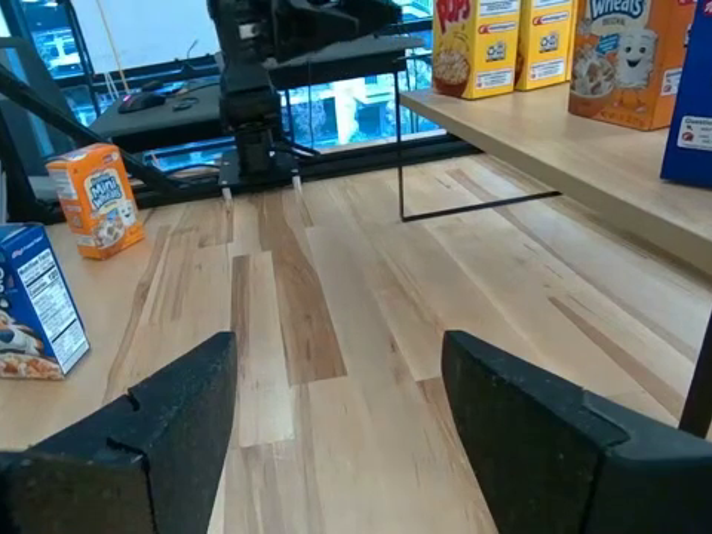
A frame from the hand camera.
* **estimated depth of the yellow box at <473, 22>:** 39.4 cm
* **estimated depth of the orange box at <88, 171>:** 55.4 cm
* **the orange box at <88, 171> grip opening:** 8.3 cm
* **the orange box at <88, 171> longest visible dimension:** 12.9 cm
